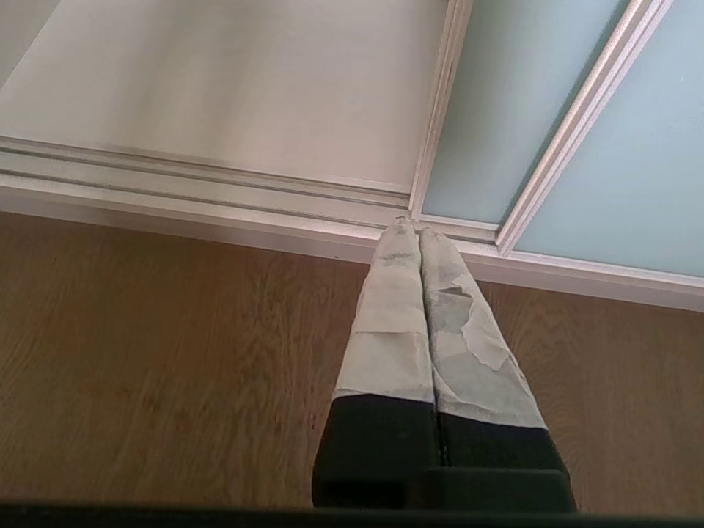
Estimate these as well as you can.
The sliding wardrobe door at pixel (x=691, y=147) is at a depth of 44.8 cm.
A straight line from the sliding wardrobe door at pixel (x=691, y=147) to the spot at pixel (x=318, y=73) would be 58.5 cm long.
The picture puts the spot at pixel (x=603, y=97) at a depth of 40.5 cm.
The estimated depth of the spot at pixel (x=188, y=284) from the camera is 73.8 cm.
In this image, the depth of the spot at pixel (x=295, y=229) is roughly 71.4 cm.
